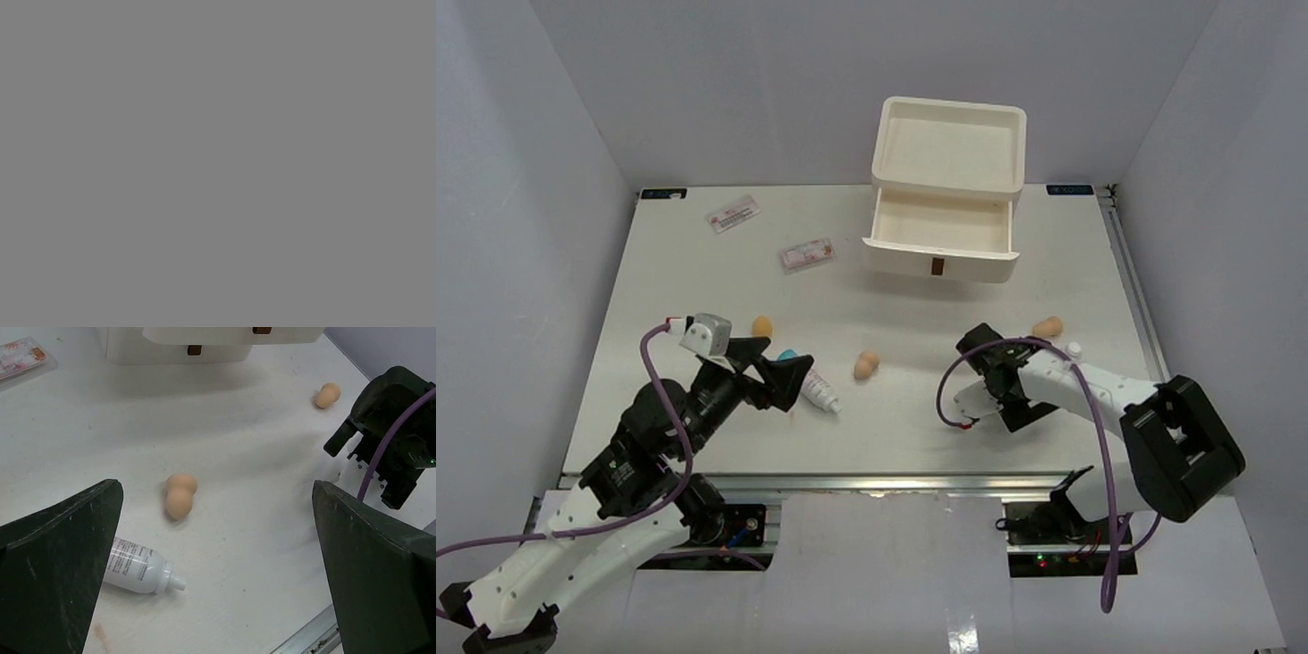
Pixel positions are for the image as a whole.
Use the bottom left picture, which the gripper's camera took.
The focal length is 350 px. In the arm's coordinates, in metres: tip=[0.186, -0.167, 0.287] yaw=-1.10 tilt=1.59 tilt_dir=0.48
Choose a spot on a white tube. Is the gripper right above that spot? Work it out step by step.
White tube: pixel (138, 566)
Going straight down, the gripper lands at: (128, 632)
Offset right in the picture ≈ -0.005 m, after correcting for the viewing angle (in raw pixels, the point is right of the landing spot)
Offset up in the picture ≈ 0.051 m
Picture right, in the arm's axes = (cos(yaw), sin(yaw)) = (cos(-1.10), sin(-1.10)) = (0.454, -0.891)
Picture up, in the arm's axes = (-sin(yaw), cos(yaw)) = (0.891, 0.454)
Move = offset right * picture right + offset up * picture up = -0.005 * (0.454, -0.891) + 0.051 * (0.891, 0.454) = (0.043, 0.028) m
Target = tip + move = (0.186, -0.167) + (0.043, 0.028) = (0.229, -0.139) m
Distance to move = sqrt(0.043^2 + 0.028^2) = 0.051 m
Lined up (within 0.02 m)? 0.051 >= 0.02, so no
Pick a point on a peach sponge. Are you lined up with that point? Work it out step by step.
Peach sponge: pixel (180, 495)
Going straight down, the gripper lands at: (128, 632)
Offset right in the picture ≈ 0.030 m
Offset up in the picture ≈ 0.145 m
Picture right, in the arm's axes = (cos(yaw), sin(yaw)) = (cos(-1.10), sin(-1.10)) = (0.454, -0.891)
Picture up, in the arm's axes = (-sin(yaw), cos(yaw)) = (0.891, 0.454)
Move = offset right * picture right + offset up * picture up = 0.030 * (0.454, -0.891) + 0.145 * (0.891, 0.454) = (0.143, 0.039) m
Target = tip + move = (0.186, -0.167) + (0.143, 0.039) = (0.329, -0.128) m
Distance to move = sqrt(0.143^2 + 0.039^2) = 0.148 m
Lined up (within 0.02 m)? 0.148 >= 0.02, so no
